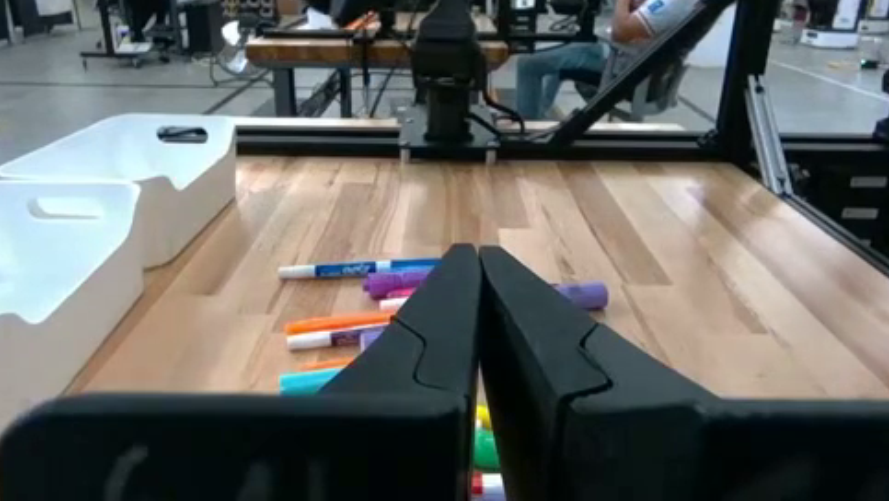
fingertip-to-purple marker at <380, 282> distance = 36 cm.
